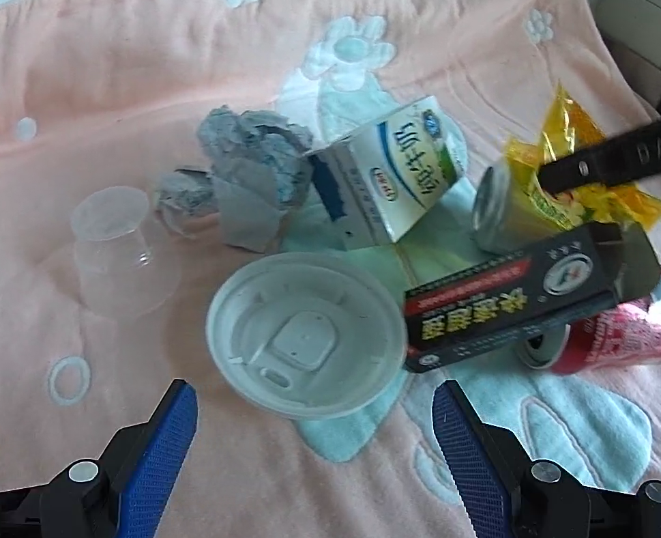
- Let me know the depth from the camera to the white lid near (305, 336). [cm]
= 21.1
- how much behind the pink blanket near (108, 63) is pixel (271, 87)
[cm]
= 10.0
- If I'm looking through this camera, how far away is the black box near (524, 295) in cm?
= 17.2
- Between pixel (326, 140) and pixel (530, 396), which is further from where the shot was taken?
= pixel (326, 140)
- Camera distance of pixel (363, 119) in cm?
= 37.8
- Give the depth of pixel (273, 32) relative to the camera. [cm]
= 32.8
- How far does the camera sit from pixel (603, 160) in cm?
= 14.9
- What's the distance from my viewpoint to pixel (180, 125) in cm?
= 33.6
